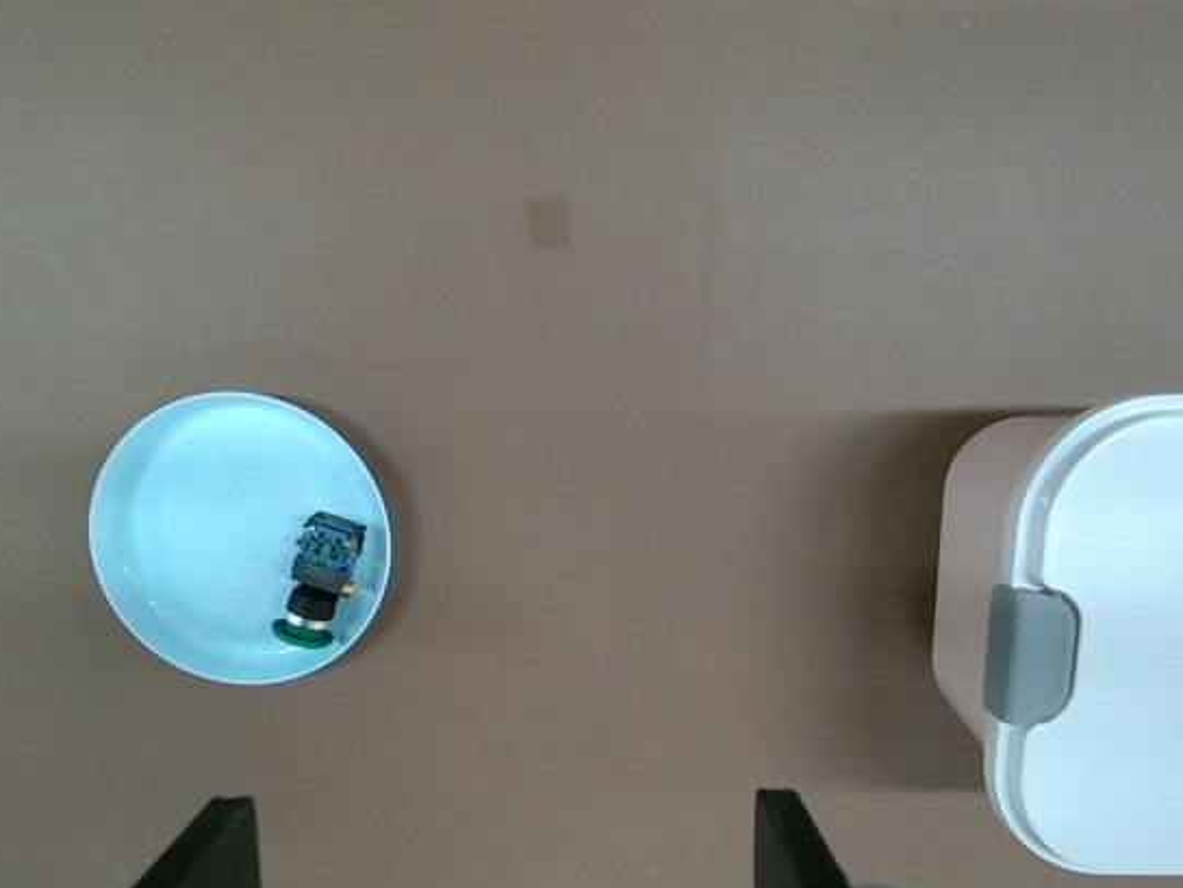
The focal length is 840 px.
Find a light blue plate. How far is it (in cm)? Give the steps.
Position in the image: (207, 489)
Opposite edges: (90, 538), (389, 538)
Span in the image = 389 - 90 = 299 px
Actual span: about 18.3 cm
Depth = focal length * actual span / span in the image = 840 * 18.3 / 299 = 51.4 cm
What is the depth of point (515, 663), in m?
0.549
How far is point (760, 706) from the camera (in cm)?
55.4
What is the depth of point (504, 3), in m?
0.474
